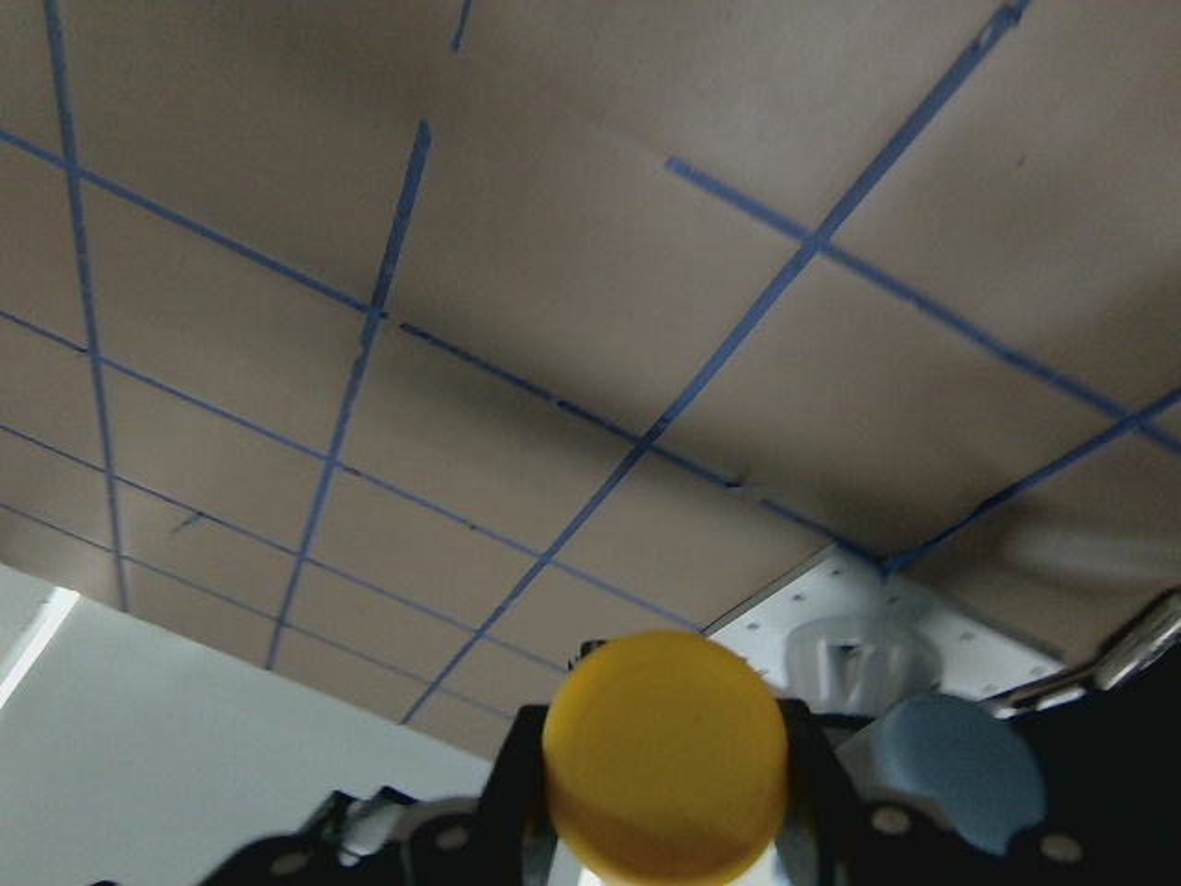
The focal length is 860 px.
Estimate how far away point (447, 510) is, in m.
0.869
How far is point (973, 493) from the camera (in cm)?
65.5
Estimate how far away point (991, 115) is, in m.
0.435
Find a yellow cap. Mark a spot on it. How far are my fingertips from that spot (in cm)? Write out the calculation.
Where the fingertips would meet: at (657, 752), depth: about 16.0 cm
Yellow cap: at (665, 746), depth: about 13.7 cm
Ahead = object depth - fingertip depth = 13.7 - 16.0 = -2.3 cm
Right of the fingertips: about 0.0 cm
Down from the fingertips: about -0.9 cm
Total distance = sqrt(ahead^2 + right^2 + down^2) = sqrt((-2.3)^2 + 0.0^2 + (-0.9)^2) = 2.5 cm
